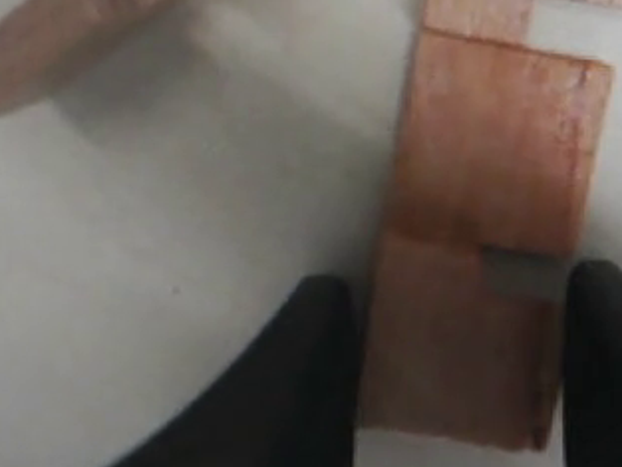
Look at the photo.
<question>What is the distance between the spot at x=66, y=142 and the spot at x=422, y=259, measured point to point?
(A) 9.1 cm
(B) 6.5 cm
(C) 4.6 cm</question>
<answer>(C) 4.6 cm</answer>
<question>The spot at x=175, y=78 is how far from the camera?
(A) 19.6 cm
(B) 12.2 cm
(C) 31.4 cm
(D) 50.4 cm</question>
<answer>(B) 12.2 cm</answer>
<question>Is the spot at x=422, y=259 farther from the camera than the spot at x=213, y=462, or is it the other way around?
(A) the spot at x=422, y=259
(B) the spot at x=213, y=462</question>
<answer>(A) the spot at x=422, y=259</answer>
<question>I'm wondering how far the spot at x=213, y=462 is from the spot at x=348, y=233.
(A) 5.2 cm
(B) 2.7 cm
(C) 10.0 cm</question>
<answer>(A) 5.2 cm</answer>
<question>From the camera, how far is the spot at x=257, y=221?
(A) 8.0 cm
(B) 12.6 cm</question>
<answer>(B) 12.6 cm</answer>
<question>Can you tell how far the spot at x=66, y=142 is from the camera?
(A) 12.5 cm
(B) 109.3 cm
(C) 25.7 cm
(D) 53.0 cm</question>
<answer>(A) 12.5 cm</answer>
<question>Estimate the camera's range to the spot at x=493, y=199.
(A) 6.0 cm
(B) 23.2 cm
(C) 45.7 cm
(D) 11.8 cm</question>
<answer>(D) 11.8 cm</answer>
